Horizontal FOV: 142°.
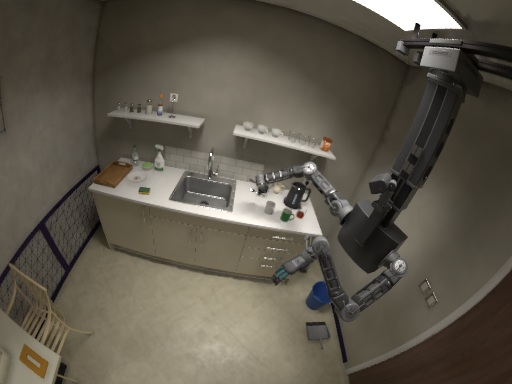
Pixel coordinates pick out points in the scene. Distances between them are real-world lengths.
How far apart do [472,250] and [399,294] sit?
0.69m

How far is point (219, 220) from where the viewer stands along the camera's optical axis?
5.169 feet

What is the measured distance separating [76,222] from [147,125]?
1353 mm

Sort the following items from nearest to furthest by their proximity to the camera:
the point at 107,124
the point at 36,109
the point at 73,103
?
1. the point at 36,109
2. the point at 73,103
3. the point at 107,124

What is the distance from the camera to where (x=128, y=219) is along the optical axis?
1.64 meters

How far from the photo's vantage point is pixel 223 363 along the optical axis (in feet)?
4.39

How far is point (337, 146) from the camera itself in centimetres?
188.3

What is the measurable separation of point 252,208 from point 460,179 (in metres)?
1.64

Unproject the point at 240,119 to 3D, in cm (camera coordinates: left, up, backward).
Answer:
(13.7, 64.1, -174.8)

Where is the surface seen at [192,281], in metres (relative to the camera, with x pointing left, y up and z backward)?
(0.669, -0.943, -1.969)

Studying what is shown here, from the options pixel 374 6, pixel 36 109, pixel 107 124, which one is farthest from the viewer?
pixel 107 124

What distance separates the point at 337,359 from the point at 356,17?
2.94 metres

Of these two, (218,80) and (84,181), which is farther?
(84,181)

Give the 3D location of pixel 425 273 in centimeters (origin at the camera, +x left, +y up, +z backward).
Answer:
(-118.4, -56.9, -102.2)

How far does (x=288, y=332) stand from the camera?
67.50 inches

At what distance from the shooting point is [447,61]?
435 mm

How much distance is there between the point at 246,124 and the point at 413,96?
155.8 cm

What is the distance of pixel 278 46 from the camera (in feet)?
4.55

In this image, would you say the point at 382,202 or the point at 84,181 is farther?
the point at 84,181

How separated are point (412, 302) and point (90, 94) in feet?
11.07

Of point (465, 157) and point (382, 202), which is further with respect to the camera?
point (465, 157)

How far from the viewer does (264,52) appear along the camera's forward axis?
141.7 centimetres

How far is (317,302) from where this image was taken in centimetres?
185.6
